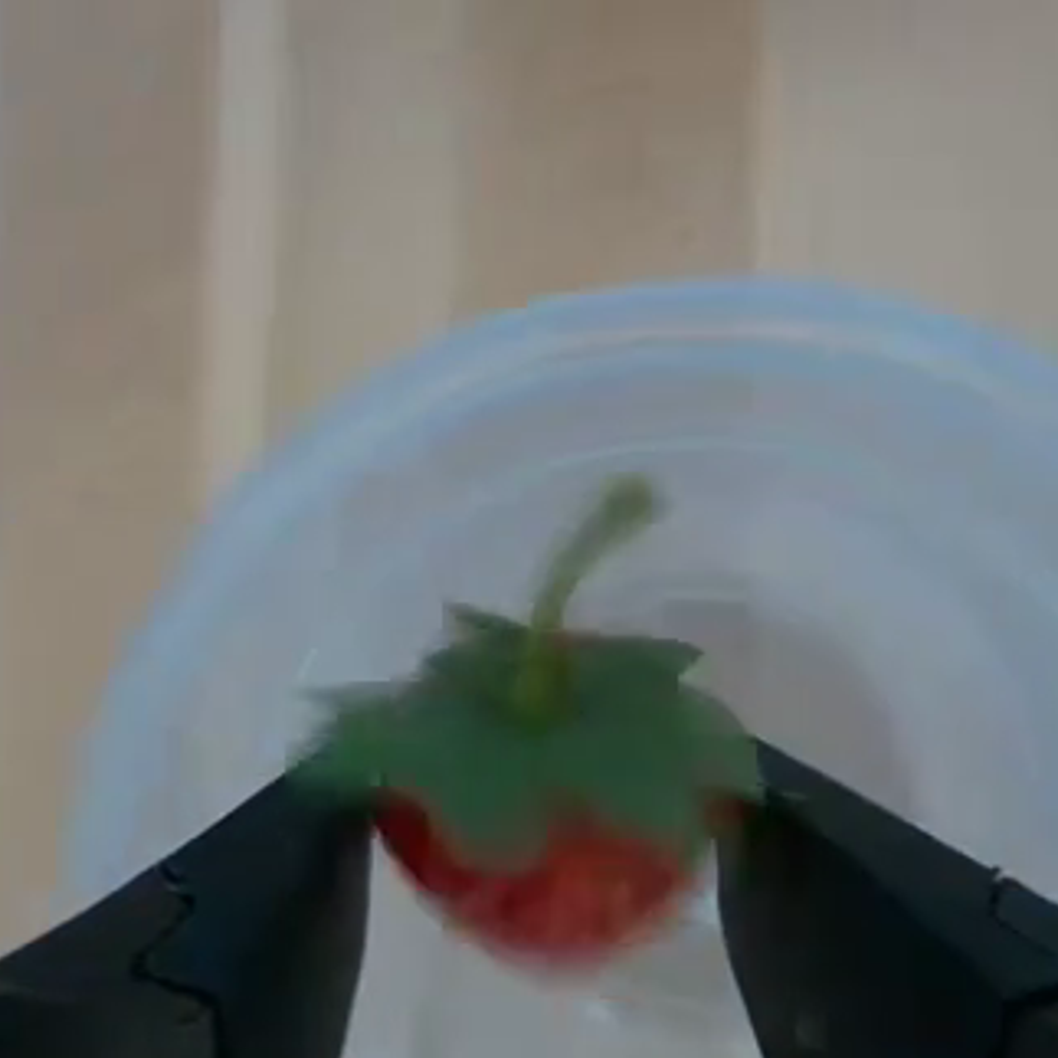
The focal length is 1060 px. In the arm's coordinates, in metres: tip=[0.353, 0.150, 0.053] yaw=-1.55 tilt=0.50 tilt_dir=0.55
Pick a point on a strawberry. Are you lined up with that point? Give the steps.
Strawberry: at (535, 830)
Spot straight below the gripper: (549, 784)
Gap right in the image ~ 0.003 m
Gap up in the image ~ -0.002 m
Image right, in the arm's axes = (cos(yaw), sin(yaw)) = (cos(-1.55), sin(-1.55)) = (0.021, -1.000)
Image up, in the arm's axes = (-sin(yaw), cos(yaw)) = (1.000, 0.021)
Move = gap right * image right + gap up * image up = 0.003 * (0.021, -1.000) + (-0.002) * (1.000, 0.021) = (-0.002, -0.003) m
Goal = tip + move = (0.353, 0.150) + (-0.002, -0.003) = (0.351, 0.147) m
Distance to move = sqrt((-0.002)**2 + (-0.003)**2) = 0.004 m
Lined up (within 0.02 m)? 0.004 < 0.02, so yes
